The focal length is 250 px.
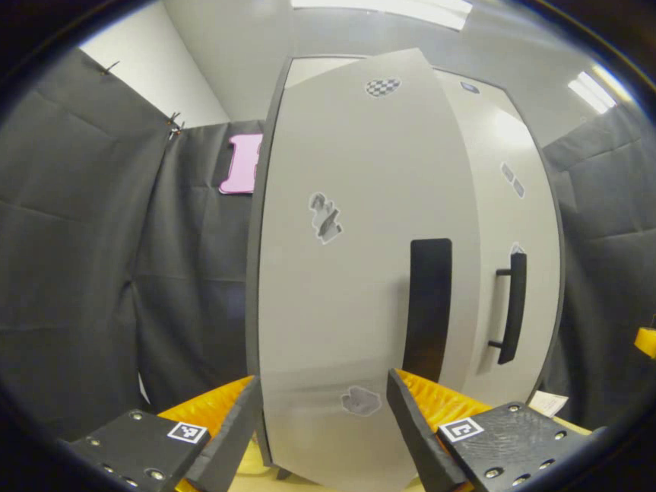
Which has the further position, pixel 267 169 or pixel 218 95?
pixel 218 95

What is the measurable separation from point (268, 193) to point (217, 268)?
699mm

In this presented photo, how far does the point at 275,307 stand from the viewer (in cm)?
31.2

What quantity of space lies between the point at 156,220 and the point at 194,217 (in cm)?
20.4

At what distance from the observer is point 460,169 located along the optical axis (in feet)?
0.68

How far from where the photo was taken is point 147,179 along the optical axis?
0.90 metres

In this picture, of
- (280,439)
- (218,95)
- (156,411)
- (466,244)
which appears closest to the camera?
(466,244)

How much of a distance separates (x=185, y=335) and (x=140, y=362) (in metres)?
0.31

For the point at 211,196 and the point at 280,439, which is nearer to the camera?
the point at 280,439

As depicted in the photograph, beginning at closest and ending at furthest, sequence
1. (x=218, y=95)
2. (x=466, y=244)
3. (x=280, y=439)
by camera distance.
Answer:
(x=466, y=244), (x=280, y=439), (x=218, y=95)

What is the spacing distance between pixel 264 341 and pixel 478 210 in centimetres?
32.4

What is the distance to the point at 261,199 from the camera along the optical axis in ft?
1.17

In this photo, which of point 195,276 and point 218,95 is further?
point 218,95

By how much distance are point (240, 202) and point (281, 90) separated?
683mm

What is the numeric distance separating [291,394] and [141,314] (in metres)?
0.91

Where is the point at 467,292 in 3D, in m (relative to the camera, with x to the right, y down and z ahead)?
(0.123, 0.045, 0.187)

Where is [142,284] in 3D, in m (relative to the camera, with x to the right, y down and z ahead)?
(-0.799, 0.179, 0.814)

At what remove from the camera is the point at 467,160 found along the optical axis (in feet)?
0.66

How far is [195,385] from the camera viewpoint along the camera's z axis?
77.2 cm

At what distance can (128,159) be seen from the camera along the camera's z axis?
2.504ft

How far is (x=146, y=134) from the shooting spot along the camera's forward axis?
0.85 m

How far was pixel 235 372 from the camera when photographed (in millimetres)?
825

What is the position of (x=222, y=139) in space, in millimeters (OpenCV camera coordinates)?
(-548, -642, 1081)
